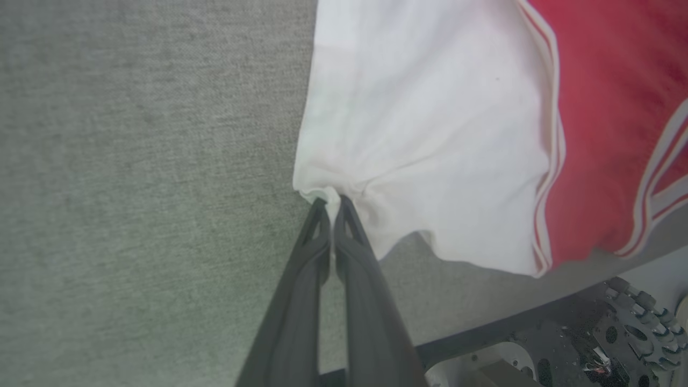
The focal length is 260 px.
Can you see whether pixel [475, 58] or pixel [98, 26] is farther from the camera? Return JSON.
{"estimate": "pixel [475, 58]"}
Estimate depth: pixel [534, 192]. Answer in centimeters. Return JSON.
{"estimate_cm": 12.1}
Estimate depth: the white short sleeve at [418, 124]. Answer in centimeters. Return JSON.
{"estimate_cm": 10.9}
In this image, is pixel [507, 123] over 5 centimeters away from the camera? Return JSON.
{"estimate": true}
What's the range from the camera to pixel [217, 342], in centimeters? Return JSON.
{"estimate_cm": 10.4}
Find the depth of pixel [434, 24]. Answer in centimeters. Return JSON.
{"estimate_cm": 10.9}
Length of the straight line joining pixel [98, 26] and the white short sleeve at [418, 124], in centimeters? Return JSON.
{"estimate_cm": 12.6}
